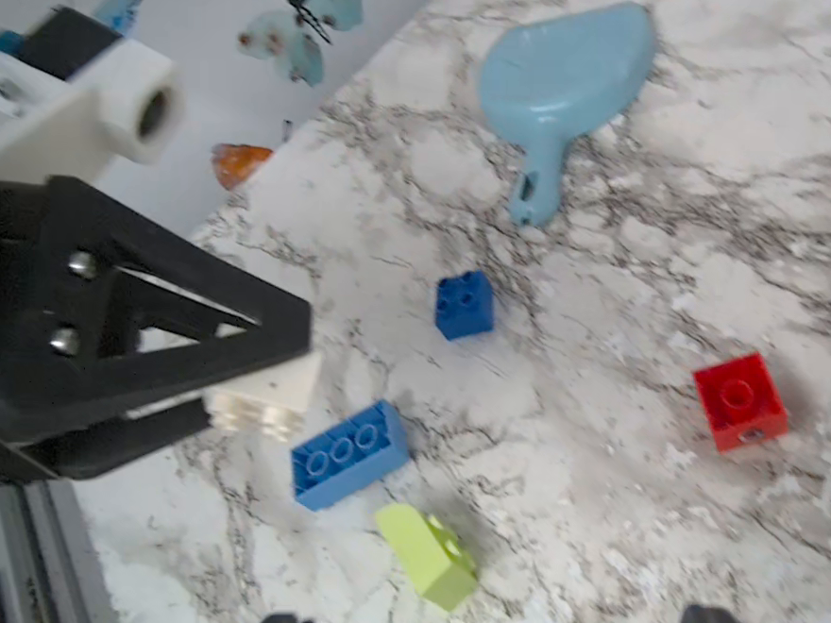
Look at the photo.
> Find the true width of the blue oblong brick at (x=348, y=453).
My estimate is 40 millimetres.
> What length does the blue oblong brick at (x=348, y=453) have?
Looks like 72 millimetres.
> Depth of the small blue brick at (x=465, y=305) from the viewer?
Estimated at 381 millimetres.
